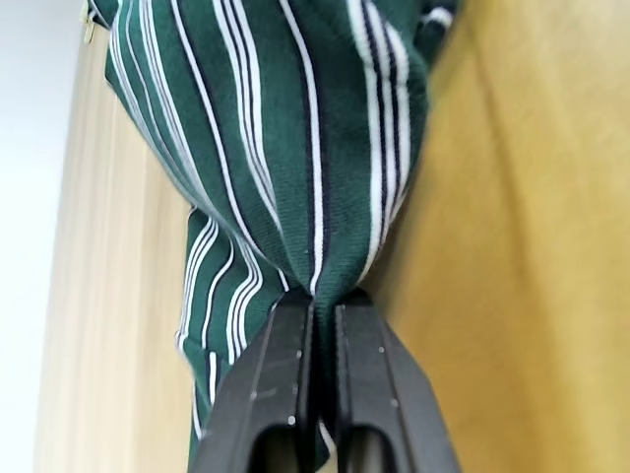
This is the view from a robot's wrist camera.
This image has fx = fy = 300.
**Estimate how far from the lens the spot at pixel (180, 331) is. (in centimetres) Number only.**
18

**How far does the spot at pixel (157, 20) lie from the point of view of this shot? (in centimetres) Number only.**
11

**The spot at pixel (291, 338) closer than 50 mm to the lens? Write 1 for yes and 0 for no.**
0

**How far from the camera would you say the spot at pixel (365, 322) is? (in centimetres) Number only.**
7

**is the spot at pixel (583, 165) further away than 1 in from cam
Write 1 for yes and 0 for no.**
1

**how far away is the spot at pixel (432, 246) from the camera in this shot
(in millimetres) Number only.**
97

